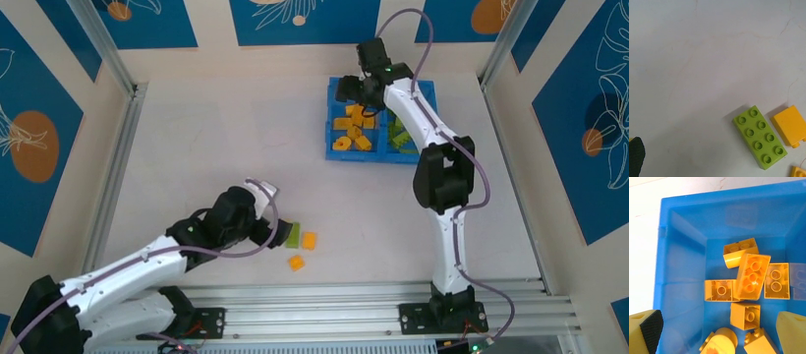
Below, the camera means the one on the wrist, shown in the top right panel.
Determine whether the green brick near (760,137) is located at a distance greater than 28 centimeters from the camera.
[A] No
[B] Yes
A
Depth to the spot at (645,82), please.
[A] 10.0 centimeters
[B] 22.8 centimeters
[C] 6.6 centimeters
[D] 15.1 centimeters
B
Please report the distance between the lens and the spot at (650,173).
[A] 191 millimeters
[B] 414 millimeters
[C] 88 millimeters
A
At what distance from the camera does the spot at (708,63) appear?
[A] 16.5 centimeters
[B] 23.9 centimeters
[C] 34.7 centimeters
B
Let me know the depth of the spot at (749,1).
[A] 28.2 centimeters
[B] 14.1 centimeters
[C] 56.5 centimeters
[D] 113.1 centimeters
A
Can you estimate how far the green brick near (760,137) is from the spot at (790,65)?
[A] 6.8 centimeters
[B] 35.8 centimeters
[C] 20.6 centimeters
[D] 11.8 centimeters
D
